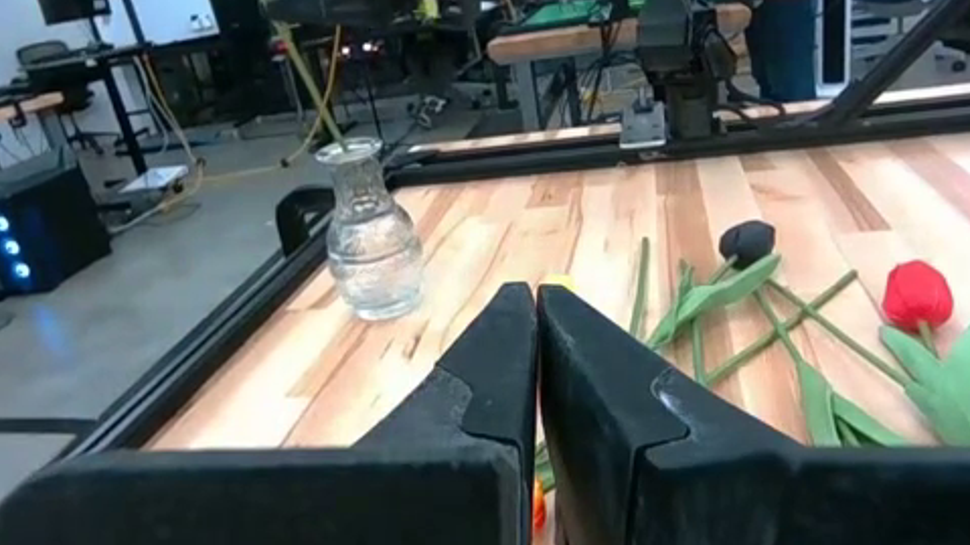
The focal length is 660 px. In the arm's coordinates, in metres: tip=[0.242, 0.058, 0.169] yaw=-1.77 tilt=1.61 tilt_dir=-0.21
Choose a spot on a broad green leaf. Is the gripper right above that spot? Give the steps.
Broad green leaf: pixel (962, 361)
Spot straight below the gripper: below the image
Offset right in the image ≈ 0.210 m
Offset up in the image ≈ 0.185 m
Image right, in the arm's axes = (cos(yaw), sin(yaw)) = (cos(-1.77), sin(-1.77)) = (-0.198, -0.980)
Image up, in the arm's axes = (-sin(yaw), cos(yaw)) = (0.980, -0.198)
Move = offset right × image right + offset up × image up = 0.210 × (-0.198, -0.980) + 0.185 × (0.980, -0.198) = (0.140, -0.242) m
Goal = tip + move = (0.242, 0.058) + (0.140, -0.242) = (0.382, -0.184) m
Distance to move = √(0.140² + (-0.242)²) = 0.280 m
Lined up (within 0.02 m)? 0.280 ≥ 0.02, so no
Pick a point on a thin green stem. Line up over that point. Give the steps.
Thin green stem: pixel (892, 371)
Spot straight below the gripper: below the image
Offset right in the image ≈ 0.187 m
Offset up in the image ≈ 0.203 m
Image right, in the arm's axes = (cos(yaw), sin(yaw)) = (cos(-1.77), sin(-1.77)) = (-0.198, -0.980)
Image up, in the arm's axes = (-sin(yaw), cos(yaw)) = (0.980, -0.198)
Move = offset right × image right + offset up × image up = 0.187 × (-0.198, -0.980) + 0.203 × (0.980, -0.198) = (0.162, -0.223) m
Goal = tip + move = (0.242, 0.058) + (0.162, -0.223) = (0.404, -0.165) m
Distance to move = √(0.162² + (-0.223)²) = 0.276 m
Lined up already (within 0.02 m)? 0.276 ≥ 0.02, so no
